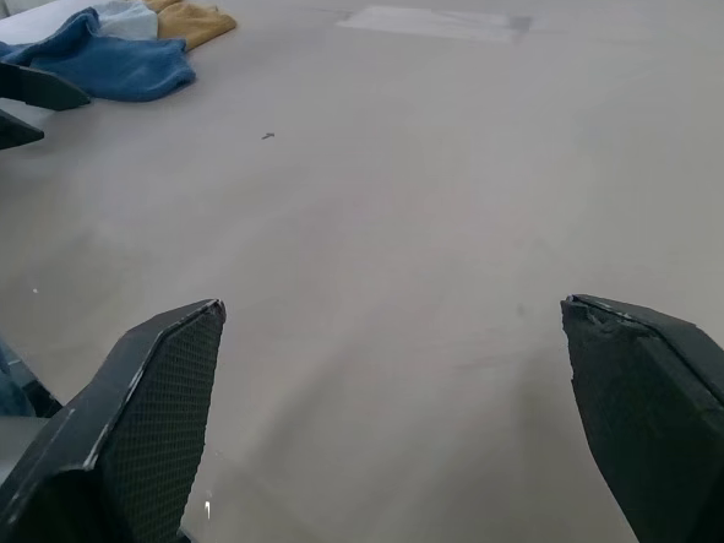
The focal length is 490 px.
depth reading for the spot at pixel (359, 528): 122 mm
the spot at pixel (94, 417) z-depth: 59 mm
the spot at pixel (197, 31) camera distance: 435 mm
depth reading for the spot at pixel (167, 499): 68 mm
point-to-point distance the spot at pixel (167, 499)–the spot at pixel (359, 528): 69 mm
camera-nearest of the spot at pixel (90, 26) and the spot at pixel (640, 477): the spot at pixel (640, 477)
